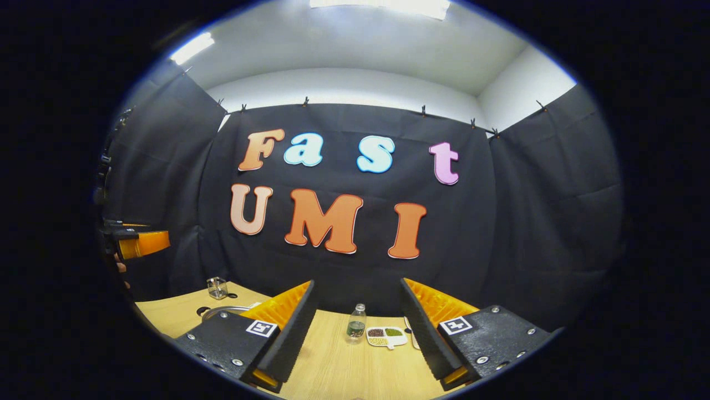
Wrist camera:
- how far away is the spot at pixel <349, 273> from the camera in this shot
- 0.651 m
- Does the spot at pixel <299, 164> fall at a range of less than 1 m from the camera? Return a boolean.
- true
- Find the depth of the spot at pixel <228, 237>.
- 0.695 m
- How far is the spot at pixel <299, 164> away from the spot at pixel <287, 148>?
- 0.112 m
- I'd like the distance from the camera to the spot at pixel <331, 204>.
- 0.671 m
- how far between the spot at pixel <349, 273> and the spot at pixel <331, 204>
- 0.314 m
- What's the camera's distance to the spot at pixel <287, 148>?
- 0.704 m
